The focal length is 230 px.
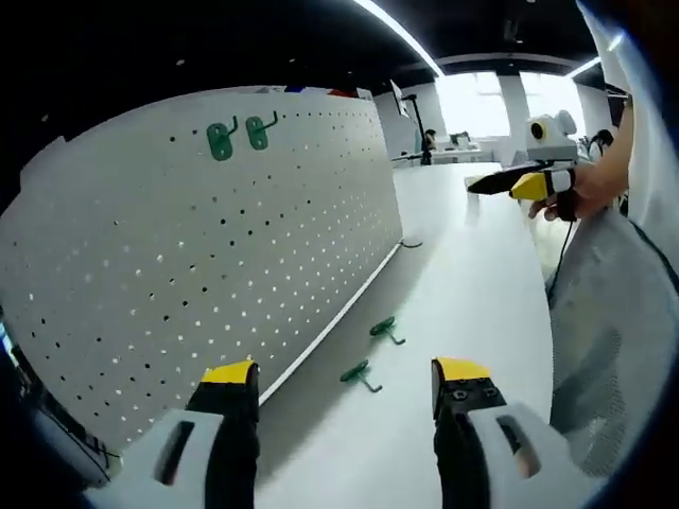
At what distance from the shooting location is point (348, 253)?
39.2cm

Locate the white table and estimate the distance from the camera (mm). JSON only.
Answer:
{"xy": [467, 265], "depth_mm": 411}

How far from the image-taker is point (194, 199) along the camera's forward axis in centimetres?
17.8

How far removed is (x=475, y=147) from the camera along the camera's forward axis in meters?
2.956

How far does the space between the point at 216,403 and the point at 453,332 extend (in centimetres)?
30.7

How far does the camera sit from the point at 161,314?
15.6cm

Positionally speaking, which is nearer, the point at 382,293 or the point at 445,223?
the point at 382,293

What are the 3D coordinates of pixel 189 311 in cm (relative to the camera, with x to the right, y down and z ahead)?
(-15.2, 5.2, 18.1)

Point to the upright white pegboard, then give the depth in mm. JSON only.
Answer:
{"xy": [191, 243], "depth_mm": 181}

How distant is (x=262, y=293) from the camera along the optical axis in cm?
25.5

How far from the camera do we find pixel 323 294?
0.345m

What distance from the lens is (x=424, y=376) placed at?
23.7cm

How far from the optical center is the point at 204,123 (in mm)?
168

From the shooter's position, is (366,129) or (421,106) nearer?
(366,129)

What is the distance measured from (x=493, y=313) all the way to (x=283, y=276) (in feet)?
1.035

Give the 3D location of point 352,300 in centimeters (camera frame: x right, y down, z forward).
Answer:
(1.9, 7.7, 41.0)

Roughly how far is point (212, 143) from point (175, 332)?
7.66 inches

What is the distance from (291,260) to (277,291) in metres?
0.044
